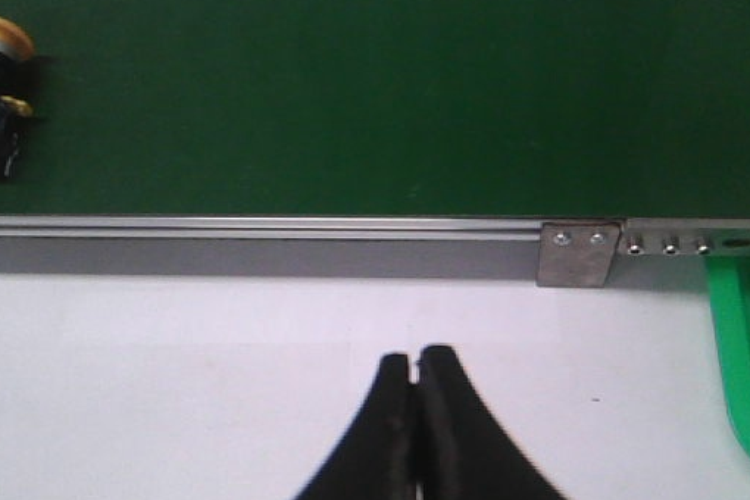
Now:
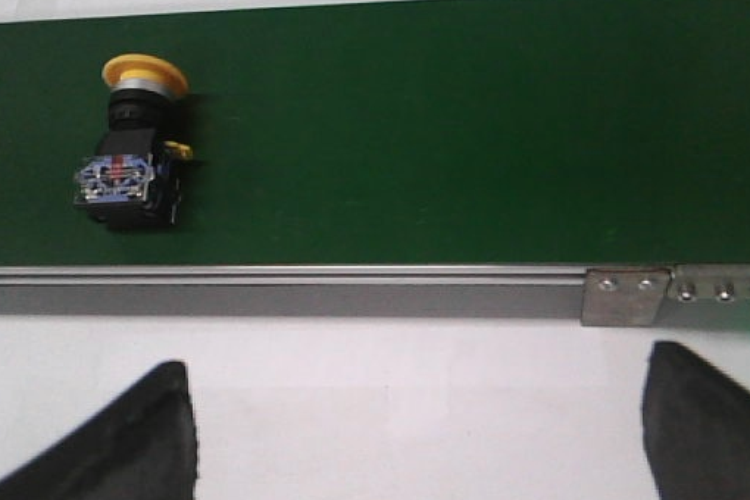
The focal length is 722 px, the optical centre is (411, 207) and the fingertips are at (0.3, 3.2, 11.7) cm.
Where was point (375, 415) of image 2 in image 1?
[337, 369]
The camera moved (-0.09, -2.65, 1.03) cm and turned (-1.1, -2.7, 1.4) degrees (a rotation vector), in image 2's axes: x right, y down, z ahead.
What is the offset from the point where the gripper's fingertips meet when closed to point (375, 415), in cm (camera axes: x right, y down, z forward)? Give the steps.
Match in image 1: (337, 369)
Lens distortion: small
With the camera's turn undone = (337, 369) rotated by (1.1, 2.7, -1.4) degrees = (375, 355)
Shift in y = 355 - 415 = -60 px
Pixels from centre = 355 - 207 = 148 px
Depth = (focal length * move down - pixels from centre * move ahead) / shift = (722 * (-2.65) - 148 * 1.03) / (-60) = (-1913.3 - 152.44) / (-60) = -2065.74 / (-60) = 34.4 cm
Right of the camera = (x - centre x) * depth / focal length = (375 - 411) * 34.4 / 722 = -1.7 cm
Down from the camera = (y - centre y) * depth / focal length = (415 - 207) * 34.4 / 722 = 9.9 cm
From the fingertips = (right, down, depth) - fingertips = (-1.7, 9.9, 34.4) - (0.3, 3.2, 11.7) = (-2.0, 6.7, 22.7) cm
If I closed now, would that point be between the fingertips? no
